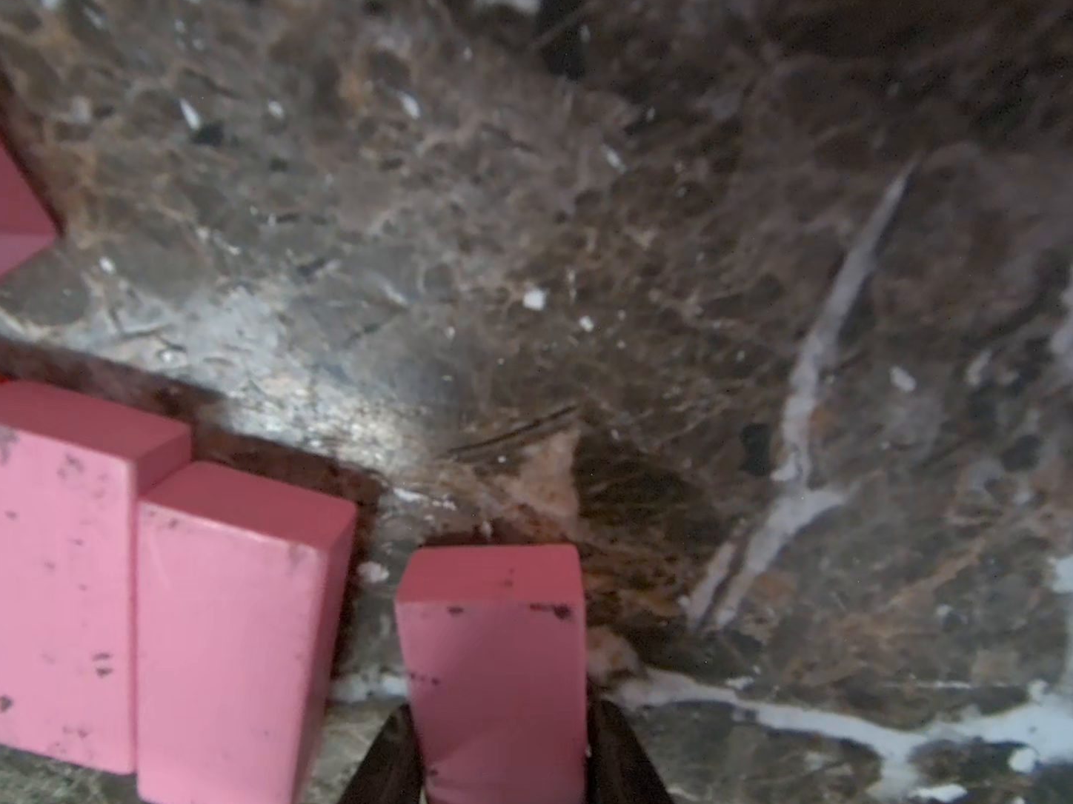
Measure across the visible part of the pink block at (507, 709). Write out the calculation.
Real size ≈ 2.8 cm
Endpoints: (411, 712), (586, 707)
Apparent size = sqrt((586 - 411)^2 + (712 - 707)^2) = 175 px
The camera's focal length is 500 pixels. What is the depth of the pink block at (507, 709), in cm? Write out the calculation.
Depth = focal length * real size / apparent size = 500 * 2.8 / 175 = 8.0 cm
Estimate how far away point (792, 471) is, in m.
0.08
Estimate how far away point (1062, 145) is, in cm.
6.4
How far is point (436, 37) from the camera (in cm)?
6.4
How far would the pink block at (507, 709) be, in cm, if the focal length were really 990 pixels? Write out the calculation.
Depth = focal length * real size / apparent size = 990 * 2.8 / 175 = 15.8 cm
